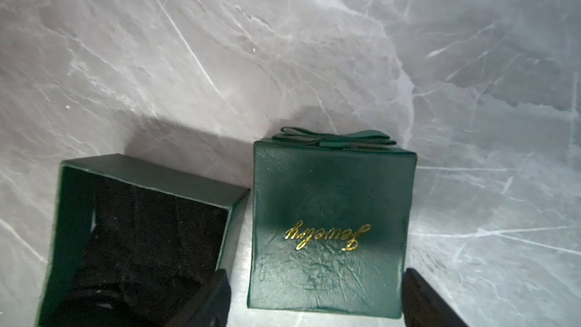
**If we only count the gripper's forward direction, how far is the dark green jewelry box at (333, 185) from the fingertips? Use meters.**
0.039

**find the forward offset of the black velvet insert at (156, 239) from the fingertips along the tool axis
Use meters.**
0.032

**From the jaws, how far left or right is the black velvet insert at (156, 239)? Use meters. Count right as positive.**
-0.090

**Find how much the dark green jewelry box at (333, 185) is above or below the end effector axis, per the wrist camera. Use meters. Use signs: + is up.**
0.017

